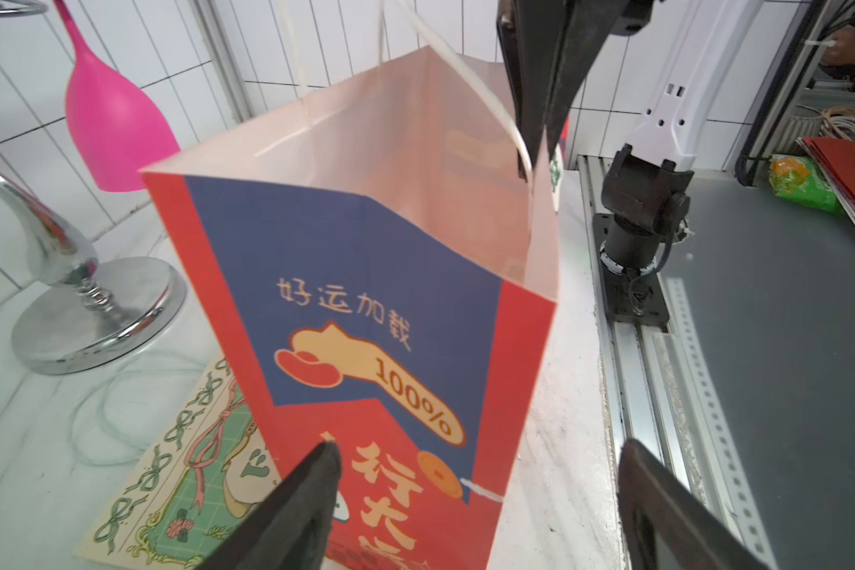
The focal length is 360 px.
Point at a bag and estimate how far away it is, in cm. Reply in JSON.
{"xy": [363, 232], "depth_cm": 9.4}
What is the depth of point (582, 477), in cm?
29.8
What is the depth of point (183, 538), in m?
0.262
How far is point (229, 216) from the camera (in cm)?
10.4
